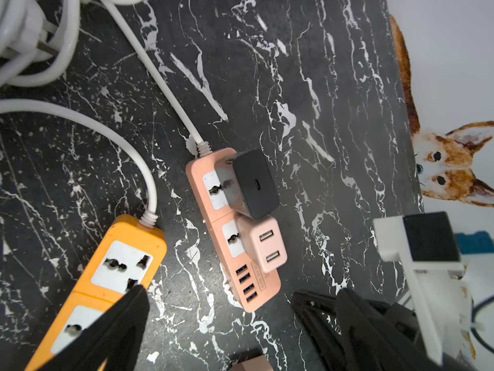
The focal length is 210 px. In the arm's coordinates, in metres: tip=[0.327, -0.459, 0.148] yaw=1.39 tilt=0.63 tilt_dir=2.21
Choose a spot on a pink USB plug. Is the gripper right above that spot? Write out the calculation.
Pink USB plug: at (264, 244)
Spot straight below the gripper: (187, 232)
Offset right in the picture ≈ 0.046 m
Offset up in the picture ≈ 0.001 m
Picture right, in the arm's axes = (cos(yaw), sin(yaw)) = (cos(1.39), sin(1.39)) = (0.180, 0.984)
Picture up, in the arm's axes = (-sin(yaw), cos(yaw)) = (-0.984, 0.180)
Move = offset right · picture right + offset up · picture up = 0.046 · (0.180, 0.984) + 0.001 · (-0.984, 0.180) = (0.007, 0.045) m
Target = tip + move = (0.327, -0.459) + (0.007, 0.045) = (0.334, -0.414) m
Length of the move = √(0.007² + 0.045²) = 0.046 m
Lined up (within 0.02 m)? 0.046 ≥ 0.02, so no
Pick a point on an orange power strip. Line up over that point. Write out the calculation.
Orange power strip: at (121, 263)
Spot straight below the gripper: (187, 232)
Offset right in the picture ≈ -0.057 m
Offset up in the picture ≈ -0.010 m
Picture right, in the arm's axes = (cos(yaw), sin(yaw)) = (cos(1.39), sin(1.39)) = (0.180, 0.984)
Picture up, in the arm's axes = (-sin(yaw), cos(yaw)) = (-0.984, 0.180)
Move = offset right · picture right + offset up · picture up = -0.057 · (0.180, 0.984) + (-0.010) · (-0.984, 0.180) = (0.000, -0.058) m
Target = tip + move = (0.327, -0.459) + (0.000, -0.058) = (0.327, -0.517) m
Length of the move = √(0.000² + (-0.058)²) = 0.058 m
Lined up before moving (within 0.02 m)? 0.058 ≥ 0.02, so no
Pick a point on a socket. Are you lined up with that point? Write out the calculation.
Socket: at (259, 296)
Spot straight below the gripper: (187, 232)
Offset right in the picture ≈ 0.067 m
Offset up in the picture ≈ -0.065 m
Picture right, in the arm's axes = (cos(yaw), sin(yaw)) = (cos(1.39), sin(1.39)) = (0.180, 0.984)
Picture up, in the arm's axes = (-sin(yaw), cos(yaw)) = (-0.984, 0.180)
Move = offset right · picture right + offset up · picture up = 0.067 · (0.180, 0.984) + (-0.065) · (-0.984, 0.180) = (0.076, 0.054) m
Target = tip + move = (0.327, -0.459) + (0.076, 0.054) = (0.403, -0.405) m
Length of the move = √(0.076² + 0.054²) = 0.093 m
Lined up (within 0.02 m)? 0.093 ≥ 0.02, so no
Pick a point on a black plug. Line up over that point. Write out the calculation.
Black plug: at (255, 183)
Spot straight below the gripper: (187, 232)
Offset right in the picture ≈ 0.036 m
Offset up in the picture ≈ 0.048 m
Picture right, in the arm's axes = (cos(yaw), sin(yaw)) = (cos(1.39), sin(1.39)) = (0.180, 0.984)
Picture up, in the arm's axes = (-sin(yaw), cos(yaw)) = (-0.984, 0.180)
Move = offset right · picture right + offset up · picture up = 0.036 · (0.180, 0.984) + 0.048 · (-0.984, 0.180) = (-0.041, 0.044) m
Target = tip + move = (0.327, -0.459) + (-0.041, 0.044) = (0.286, -0.415) m
Length of the move = √((-0.041)² + 0.044²) = 0.060 m
Lined up before moving (within 0.02 m)? 0.060 ≥ 0.02, so no
